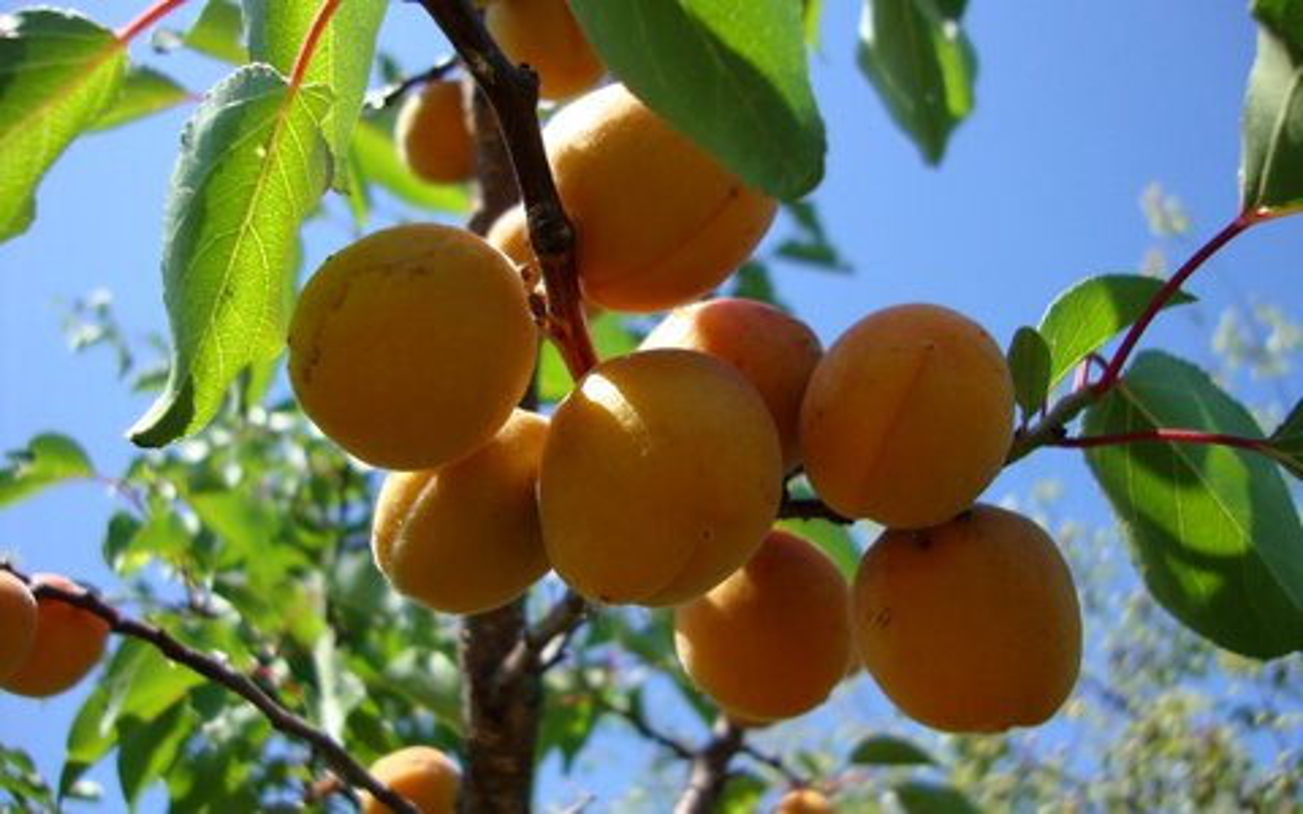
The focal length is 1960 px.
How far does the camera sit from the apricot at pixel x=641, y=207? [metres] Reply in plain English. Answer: The estimated depth of the apricot at pixel x=641, y=207 from the camera is 0.360 metres.
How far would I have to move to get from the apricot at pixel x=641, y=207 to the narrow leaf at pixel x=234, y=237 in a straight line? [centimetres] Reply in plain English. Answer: The apricot at pixel x=641, y=207 and the narrow leaf at pixel x=234, y=237 sit about 7.4 centimetres from each other.
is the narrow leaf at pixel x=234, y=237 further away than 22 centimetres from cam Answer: Yes
